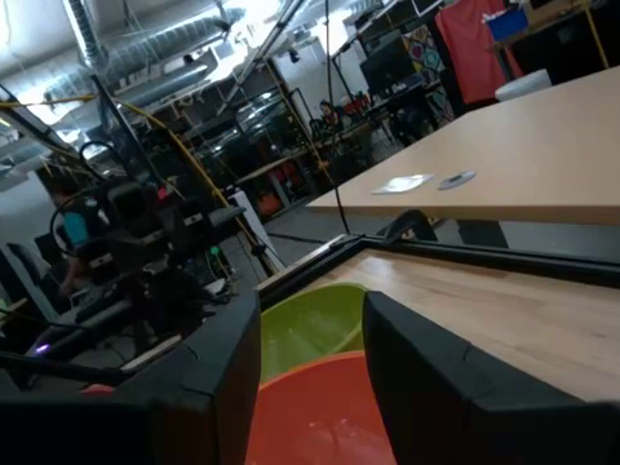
**Question:** would 3 inches of forward travel leave the gripper short of the orange bowl at column 317, row 420
**Answer:** Yes.

**Question:** How far am I from the green bowl at column 311, row 323, measured at the fingertips? Report lengths in inches.
**Answer:** Approximately 15.7 inches.

**Question:** how much up/down does the arm need to go, in the gripper's frame, to face the orange bowl at column 317, row 420 straight on
Report lengths in inches.
**Answer:** Down: 7.8 inches.

**Question:** How far must the arm move sideways so the gripper is aligned with the orange bowl at column 317, row 420? Report lengths in inches.
**Answer:** Right: 1.0 inches.

